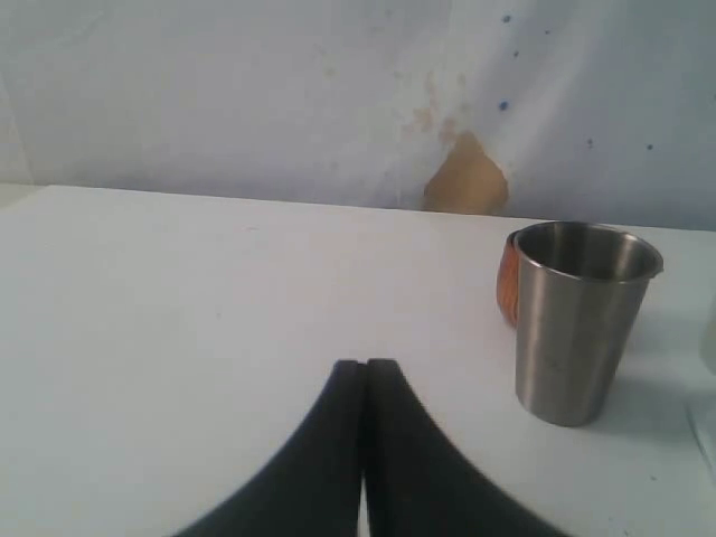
(1) Which is more close to camera, the spot at <420, 379> or the spot at <19, 145>?
Solution: The spot at <420, 379>.
(2) please estimate depth for the spot at <284, 168>
Solution: 74.3 centimetres.
(3) The spot at <212, 320> from the spot at <113, 121>, distance?
Solution: 41.4 centimetres.
(4) What's the range from the camera to the spot at <113, 121>?
Solution: 75.0 centimetres.
(5) Need to know the nearer one: the spot at <254, 332> or the spot at <165, 148>.
Solution: The spot at <254, 332>.
(6) What's the distance to the spot at <212, 320> from the camera position?
Solution: 47.3 centimetres.
(7) Give an estimate of the distance between the spot at <19, 145> and the spot at <165, 148>.
Solution: 21.7 centimetres.
